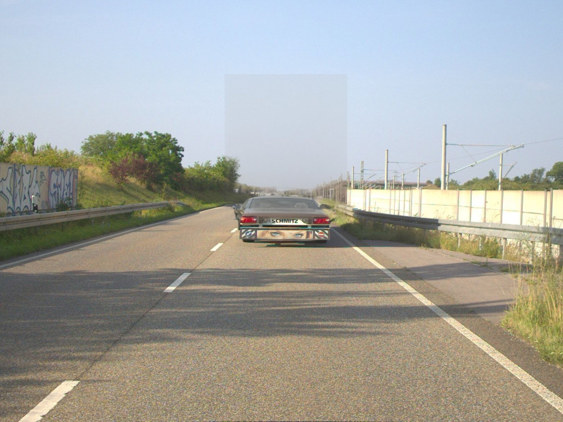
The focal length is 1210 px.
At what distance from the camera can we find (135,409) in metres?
8.18

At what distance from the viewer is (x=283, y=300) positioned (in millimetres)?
15823

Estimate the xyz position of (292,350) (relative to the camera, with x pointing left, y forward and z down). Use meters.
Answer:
(-0.10, 11.09, 1.27)

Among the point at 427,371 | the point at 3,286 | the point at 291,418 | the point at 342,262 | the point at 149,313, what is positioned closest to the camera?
the point at 291,418

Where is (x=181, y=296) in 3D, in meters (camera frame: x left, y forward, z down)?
(1.32, 16.02, 1.13)

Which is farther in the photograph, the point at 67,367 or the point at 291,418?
the point at 67,367

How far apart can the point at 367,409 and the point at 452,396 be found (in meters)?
0.85

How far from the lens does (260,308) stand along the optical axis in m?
14.7

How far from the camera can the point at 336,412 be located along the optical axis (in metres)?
8.12

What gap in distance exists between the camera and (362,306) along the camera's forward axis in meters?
15.0

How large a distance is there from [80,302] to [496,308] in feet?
17.1

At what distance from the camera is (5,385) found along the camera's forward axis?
356 inches

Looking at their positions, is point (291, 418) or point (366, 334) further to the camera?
point (366, 334)

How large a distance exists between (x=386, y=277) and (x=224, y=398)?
11358 mm

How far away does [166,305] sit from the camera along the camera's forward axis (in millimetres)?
14946

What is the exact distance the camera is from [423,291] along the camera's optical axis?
17156 millimetres

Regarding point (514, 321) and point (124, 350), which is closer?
point (124, 350)

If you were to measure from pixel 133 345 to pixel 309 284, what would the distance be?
23.4ft

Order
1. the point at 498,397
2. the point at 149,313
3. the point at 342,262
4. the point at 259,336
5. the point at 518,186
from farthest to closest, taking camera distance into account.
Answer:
the point at 518,186
the point at 342,262
the point at 149,313
the point at 259,336
the point at 498,397

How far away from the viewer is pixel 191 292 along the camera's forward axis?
54.9 feet

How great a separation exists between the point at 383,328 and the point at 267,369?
298cm

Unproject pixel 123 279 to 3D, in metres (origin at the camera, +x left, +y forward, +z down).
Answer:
(2.45, 18.71, 1.06)

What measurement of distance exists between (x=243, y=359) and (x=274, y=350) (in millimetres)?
667
